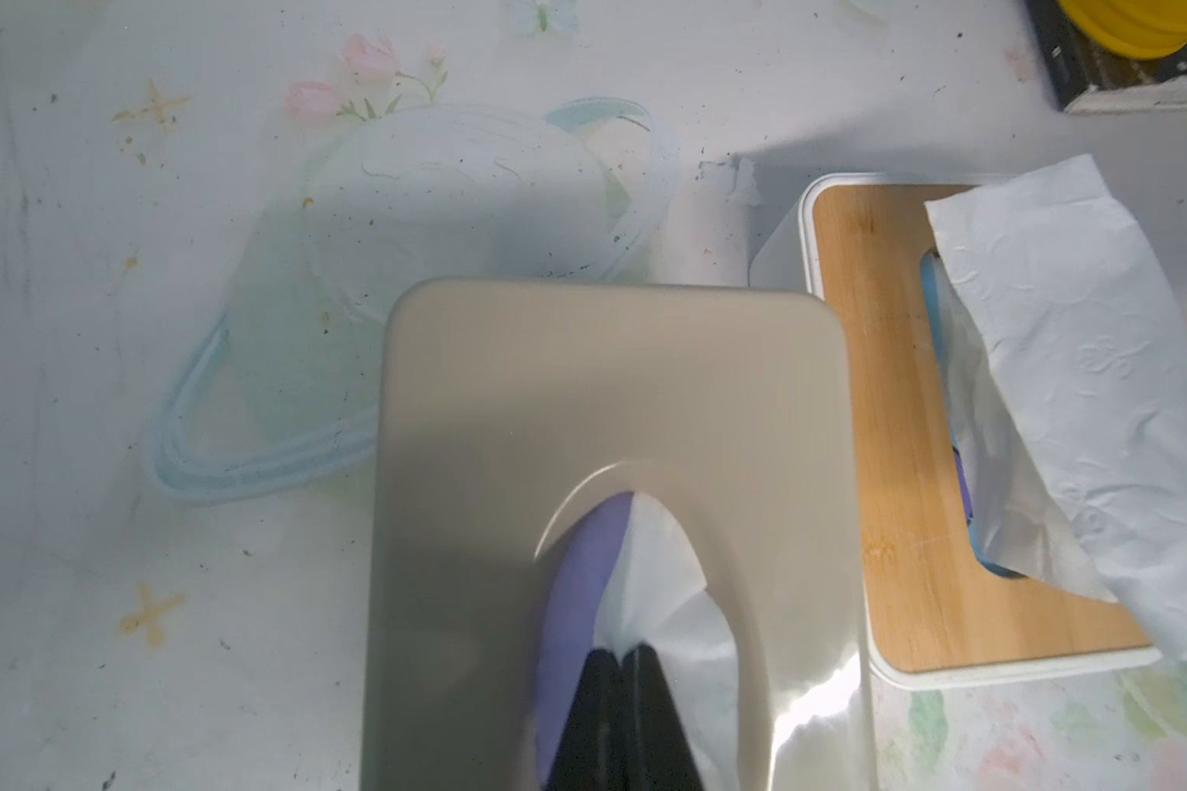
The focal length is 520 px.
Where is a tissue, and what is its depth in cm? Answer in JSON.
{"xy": [1044, 251], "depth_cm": 16.0}
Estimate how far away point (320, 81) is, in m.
0.265
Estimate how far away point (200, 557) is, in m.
0.213
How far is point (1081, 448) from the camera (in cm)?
14.3
